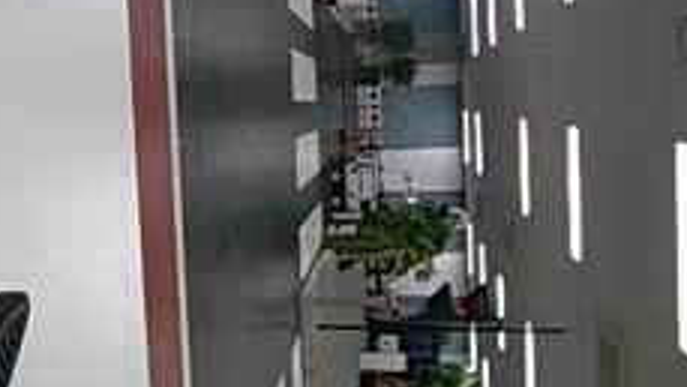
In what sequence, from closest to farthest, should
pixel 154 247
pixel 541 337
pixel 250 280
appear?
pixel 154 247 → pixel 250 280 → pixel 541 337

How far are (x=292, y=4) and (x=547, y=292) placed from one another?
446.7 cm

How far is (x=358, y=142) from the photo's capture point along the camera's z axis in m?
11.48

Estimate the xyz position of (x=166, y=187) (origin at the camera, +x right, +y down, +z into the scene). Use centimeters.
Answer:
(-82.2, -2.9, 296.7)

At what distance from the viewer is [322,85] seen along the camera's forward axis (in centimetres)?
955.3

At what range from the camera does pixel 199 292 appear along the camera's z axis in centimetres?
347.1

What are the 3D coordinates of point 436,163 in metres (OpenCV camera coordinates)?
(1.582, -0.545, 11.518)

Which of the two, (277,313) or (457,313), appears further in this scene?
(457,313)

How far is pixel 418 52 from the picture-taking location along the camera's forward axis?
11.09 m

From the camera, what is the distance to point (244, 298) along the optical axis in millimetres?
4518

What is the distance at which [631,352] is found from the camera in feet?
17.14

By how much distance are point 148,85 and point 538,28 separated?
597.7cm

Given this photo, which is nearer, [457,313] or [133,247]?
[133,247]

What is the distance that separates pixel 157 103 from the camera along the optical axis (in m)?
2.85

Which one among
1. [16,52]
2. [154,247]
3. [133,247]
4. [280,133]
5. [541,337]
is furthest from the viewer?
[541,337]

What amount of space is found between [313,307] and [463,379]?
6.92 metres

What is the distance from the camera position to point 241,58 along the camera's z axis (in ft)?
14.79

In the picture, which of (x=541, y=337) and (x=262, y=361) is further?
(x=541, y=337)

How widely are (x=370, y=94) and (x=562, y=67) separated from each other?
4.91 meters

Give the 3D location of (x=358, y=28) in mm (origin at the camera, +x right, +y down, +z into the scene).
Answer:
(242, -2851, 11078)

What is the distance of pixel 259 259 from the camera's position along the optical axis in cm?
499.5

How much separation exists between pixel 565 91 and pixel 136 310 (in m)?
6.62

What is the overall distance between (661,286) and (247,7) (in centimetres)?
345.1
